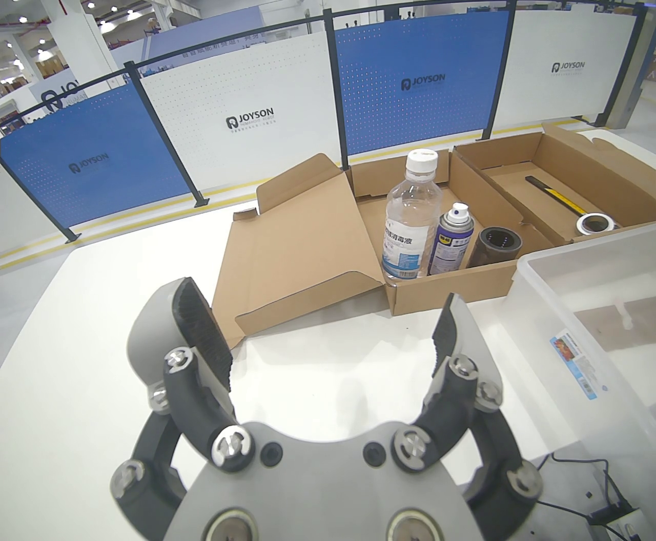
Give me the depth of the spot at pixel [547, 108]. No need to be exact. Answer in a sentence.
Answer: From the viewpoint of this photo, the spot at pixel [547, 108] is 7 feet away.
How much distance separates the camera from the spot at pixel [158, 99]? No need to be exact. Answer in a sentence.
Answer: The camera sees the spot at pixel [158, 99] at a depth of 6 feet.
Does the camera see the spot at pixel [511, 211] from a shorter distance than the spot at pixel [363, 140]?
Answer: Yes
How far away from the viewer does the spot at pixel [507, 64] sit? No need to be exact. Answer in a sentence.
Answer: Looking through the camera, the spot at pixel [507, 64] is about 6 feet away.
